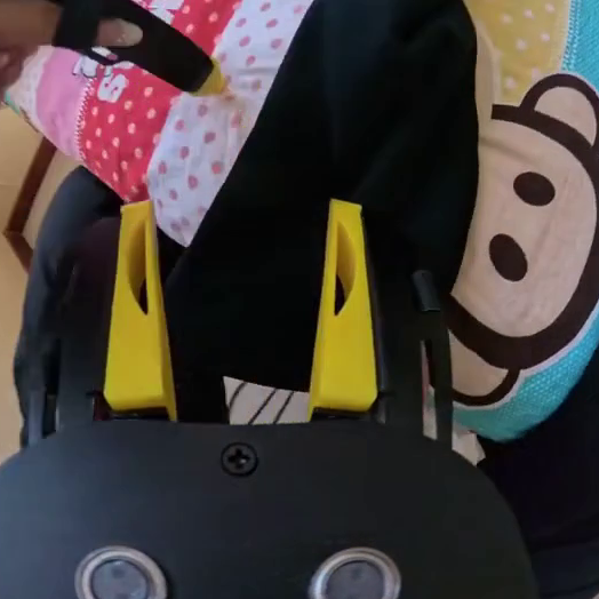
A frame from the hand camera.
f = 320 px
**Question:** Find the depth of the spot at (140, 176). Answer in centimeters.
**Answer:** 18.9

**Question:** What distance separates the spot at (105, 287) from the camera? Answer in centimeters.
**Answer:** 7.6

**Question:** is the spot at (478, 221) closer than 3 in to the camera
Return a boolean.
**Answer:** False

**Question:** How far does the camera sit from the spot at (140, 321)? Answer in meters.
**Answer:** 0.073

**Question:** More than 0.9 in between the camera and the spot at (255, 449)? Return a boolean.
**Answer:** True

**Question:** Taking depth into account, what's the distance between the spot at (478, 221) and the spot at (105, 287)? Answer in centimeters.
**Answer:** 15.1

